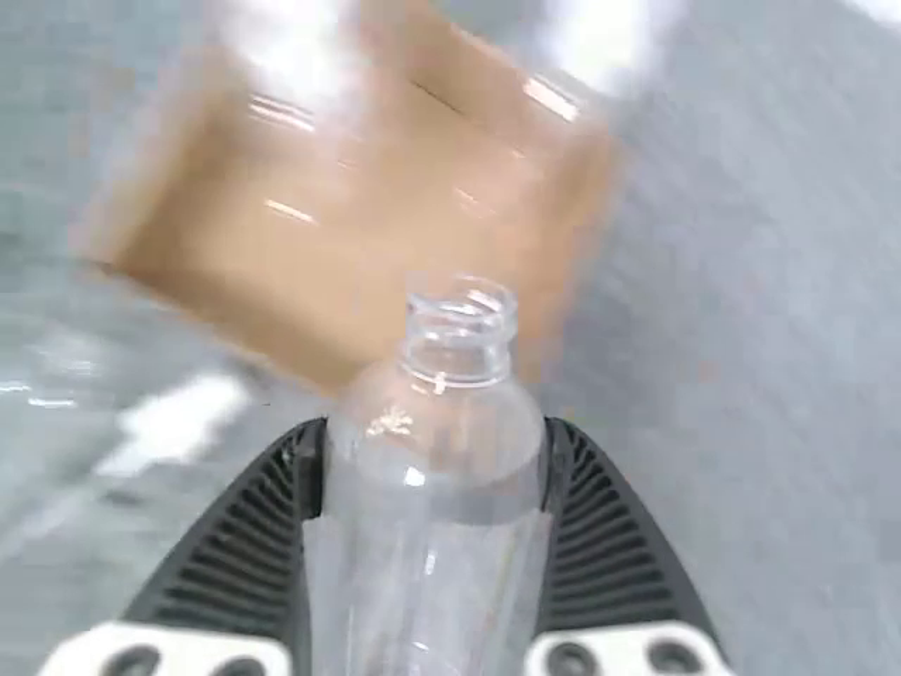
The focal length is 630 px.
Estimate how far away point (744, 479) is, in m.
0.316
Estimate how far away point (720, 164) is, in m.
0.360
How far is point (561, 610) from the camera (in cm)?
8.7
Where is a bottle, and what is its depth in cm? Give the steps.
Position in the image: (404, 531)
Edge pixels: (325, 475), (539, 475)
Span in the image = 539 − 325 = 214 px
Actual span ≈ 3.9 cm
Depth = focal length × actual span ÷ span in the image = 630 × 3.9 ÷ 214 = 11.5 cm
